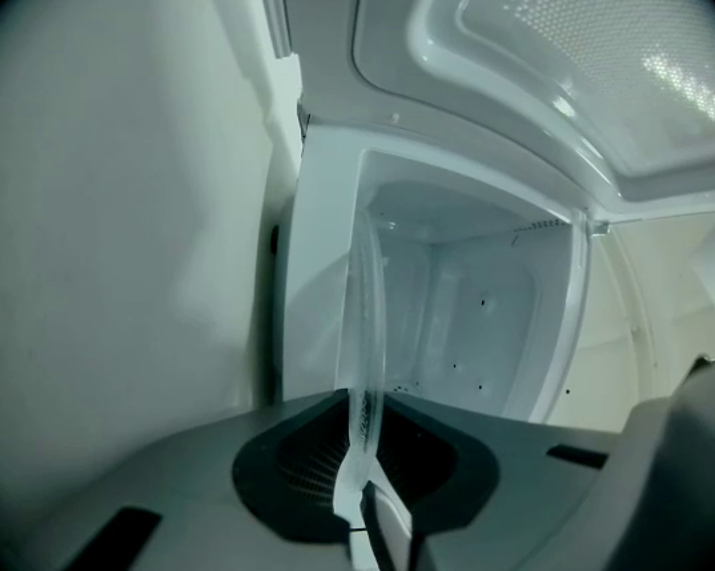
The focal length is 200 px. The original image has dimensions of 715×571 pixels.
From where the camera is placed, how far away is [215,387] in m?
0.07

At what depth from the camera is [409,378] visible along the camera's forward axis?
0.38m

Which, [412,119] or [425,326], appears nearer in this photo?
[412,119]

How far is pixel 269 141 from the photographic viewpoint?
0.09m

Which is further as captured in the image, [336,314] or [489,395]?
[489,395]

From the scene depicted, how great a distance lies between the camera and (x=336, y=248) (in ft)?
0.30

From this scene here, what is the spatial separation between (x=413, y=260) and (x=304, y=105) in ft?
1.04

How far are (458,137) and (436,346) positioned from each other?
33.7 centimetres

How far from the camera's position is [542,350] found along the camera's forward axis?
0.13 metres

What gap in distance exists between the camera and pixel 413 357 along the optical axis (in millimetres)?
378

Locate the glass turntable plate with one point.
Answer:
(365, 320)

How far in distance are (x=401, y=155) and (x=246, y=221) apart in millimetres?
82

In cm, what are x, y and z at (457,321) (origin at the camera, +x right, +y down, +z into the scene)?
(16.1, 5.8, 30.0)

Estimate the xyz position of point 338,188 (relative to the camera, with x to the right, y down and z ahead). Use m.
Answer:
(-0.009, -0.046, 0.089)

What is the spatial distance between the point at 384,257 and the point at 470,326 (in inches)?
7.14

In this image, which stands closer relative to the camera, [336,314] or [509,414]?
[336,314]

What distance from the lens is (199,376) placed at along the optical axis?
57mm

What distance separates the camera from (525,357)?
0.15 m
